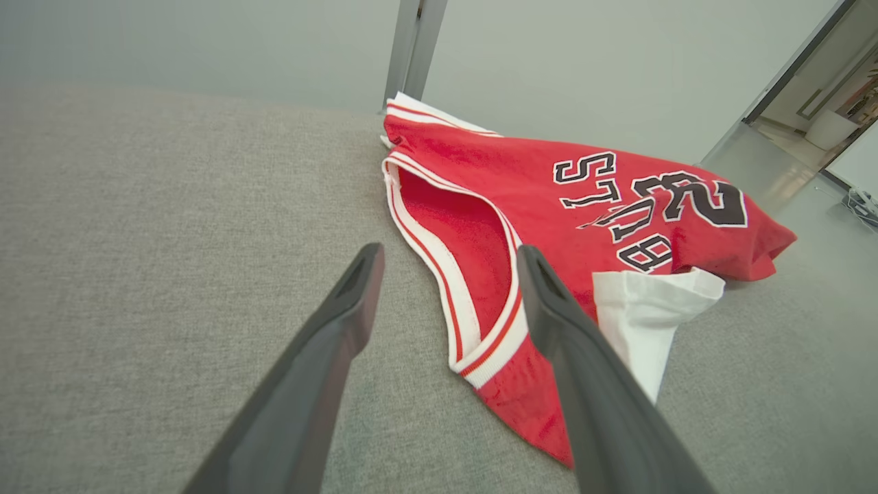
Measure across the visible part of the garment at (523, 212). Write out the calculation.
Physical span ≈ 26.2 cm
Opposite edges: (397, 96), (670, 347)
Apparent span = √((670 - 397)² + (347 - 96)²) = 371 px
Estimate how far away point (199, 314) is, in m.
0.157
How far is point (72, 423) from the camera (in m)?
0.117
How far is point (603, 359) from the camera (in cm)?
6.7
